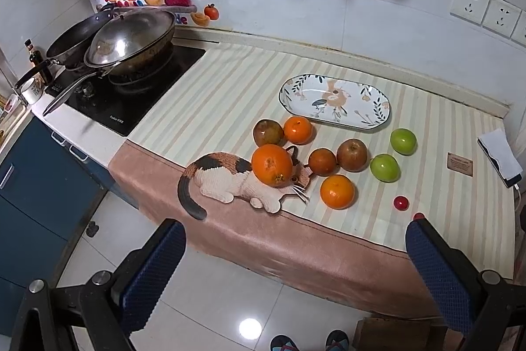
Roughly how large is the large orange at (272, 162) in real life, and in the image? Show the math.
Actual size ≈ 7.9 cm
Endpoints: (272, 144), (272, 186)
Size in pixels = 186 - 144 = 42 px
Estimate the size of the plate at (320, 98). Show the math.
Actual size ≈ 28.1 cm
Endpoints: (280, 90), (389, 112)
Size in pixels = √((389 - 280)² + (112 - 90)²) = 111 px
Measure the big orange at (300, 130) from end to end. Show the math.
Actual size ≈ 6.4 cm
Endpoints: (283, 130), (313, 130)
Size in pixels = 313 - 283 = 30 px
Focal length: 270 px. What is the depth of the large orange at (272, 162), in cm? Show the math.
Distance from the camera = focal length × actual size / size in pixels = 270 × 7.9 / 42 = 50.8 cm
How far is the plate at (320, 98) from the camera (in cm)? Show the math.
Distance from the camera = focal length × actual size / size in pixels = 270 × 28.1 / 111 = 68.4 cm
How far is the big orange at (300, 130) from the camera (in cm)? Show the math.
Distance from the camera = focal length × actual size / size in pixels = 270 × 6.4 / 30 = 57.6 cm
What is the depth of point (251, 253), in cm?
50.2
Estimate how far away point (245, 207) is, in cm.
51.3
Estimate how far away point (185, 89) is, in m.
0.732
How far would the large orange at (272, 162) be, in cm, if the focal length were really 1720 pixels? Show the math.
Distance from the camera = focal length × actual size / size in pixels = 1720 × 7.9 / 42 = 323.5 cm
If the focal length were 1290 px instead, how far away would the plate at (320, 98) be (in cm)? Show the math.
Distance from the camera = focal length × actual size / size in pixels = 1290 × 28.1 / 111 = 326.6 cm
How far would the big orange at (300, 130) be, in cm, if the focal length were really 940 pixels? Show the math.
Distance from the camera = focal length × actual size / size in pixels = 940 × 6.4 / 30 = 200.5 cm
